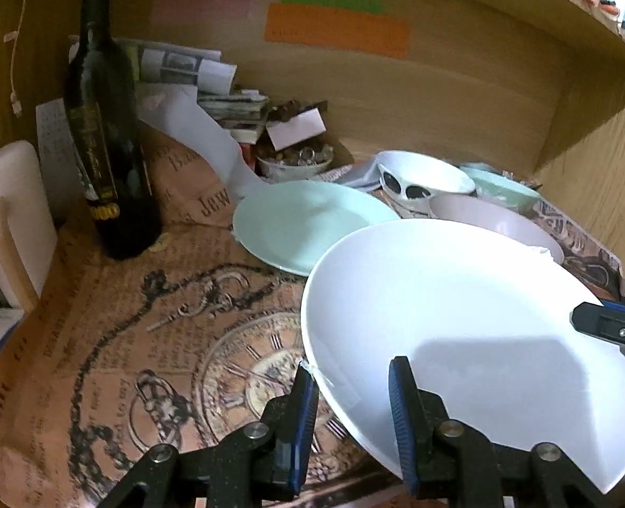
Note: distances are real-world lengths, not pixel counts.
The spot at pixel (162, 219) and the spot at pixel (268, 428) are 0.312 metres apart.
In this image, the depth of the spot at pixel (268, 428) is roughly 0.077 metres.
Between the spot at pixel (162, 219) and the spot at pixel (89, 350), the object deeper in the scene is the spot at pixel (162, 219).
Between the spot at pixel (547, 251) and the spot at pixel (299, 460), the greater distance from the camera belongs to the spot at pixel (547, 251).
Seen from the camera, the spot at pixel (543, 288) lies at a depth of 0.178 metres.
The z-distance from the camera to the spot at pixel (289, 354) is 0.213 metres.
